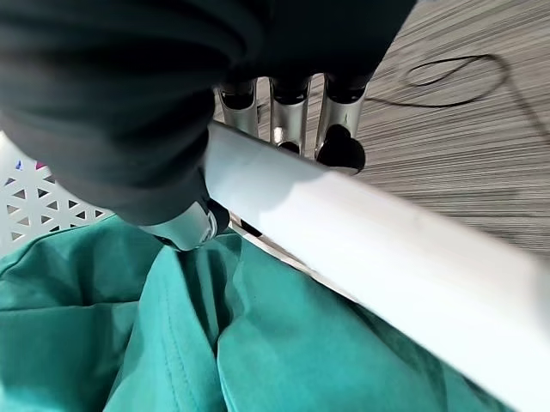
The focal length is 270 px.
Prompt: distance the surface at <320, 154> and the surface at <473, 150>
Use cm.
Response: 71

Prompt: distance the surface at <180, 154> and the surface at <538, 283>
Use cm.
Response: 8

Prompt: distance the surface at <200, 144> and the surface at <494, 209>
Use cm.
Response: 72

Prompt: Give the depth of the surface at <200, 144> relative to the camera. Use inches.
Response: 3

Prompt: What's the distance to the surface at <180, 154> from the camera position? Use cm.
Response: 6

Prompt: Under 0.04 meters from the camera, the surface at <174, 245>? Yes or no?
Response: No.

